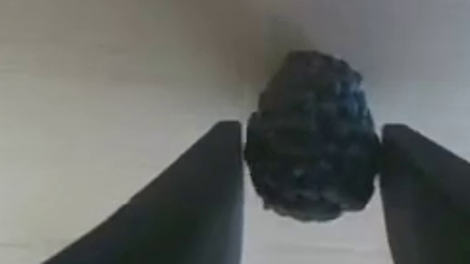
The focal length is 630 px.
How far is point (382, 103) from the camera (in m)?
0.116
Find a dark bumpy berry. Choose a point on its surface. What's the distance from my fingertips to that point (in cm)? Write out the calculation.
Where the fingertips would meet: at (322, 167), depth ≈ 10.9 cm
Dark bumpy berry: at (314, 135), depth ≈ 9.9 cm
Ahead = object depth - fingertip depth = 9.9 - 10.9 = -1.0 cm
Right of the fingertips ≈ -0.2 cm
Down from the fingertips ≈ -0.7 cm
Total distance = √(ahead² + right² + down²) = √((-1.0)² + (-0.2)² + (-0.7)²) = 1.2 cm
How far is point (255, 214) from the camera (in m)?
0.133
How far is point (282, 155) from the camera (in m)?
0.100
